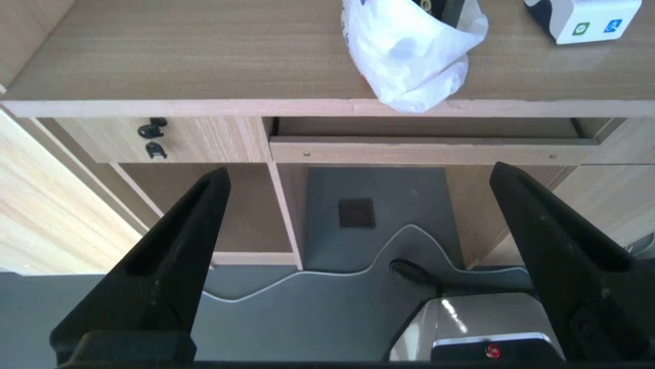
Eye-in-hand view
How far back is pixel x=363, y=181 relative to pixel x=90, y=346, as seen by the camera? Roughly is fine. Spell it out.
Answer:
Forty-four inches.
Which object lies further away from the lens, pixel x=556, y=125 or pixel x=51, y=285?
Answer:
Pixel x=51, y=285.
If you measured straight from pixel x=444, y=195 to pixel x=90, y=346 with a ruler, what would you get? Roughly is fine. Spell it out.
Answer:
Forty-seven inches.
Depth to pixel x=314, y=226, please. Roughly is fine. Spell it out.
Answer:
Forty-four inches.
What's farther from the viewpoint: pixel x=282, y=181 or pixel x=444, y=195?
Answer:
Pixel x=444, y=195.
need distance pixel x=51, y=285 to pixel x=282, y=181
Roughly is fine. Spell it out.
Answer:
Thirty-seven inches.
How far is pixel x=314, y=226 located from pixel x=556, y=125? Roughly is fine. Spell it out.
Answer:
Twenty-nine inches.
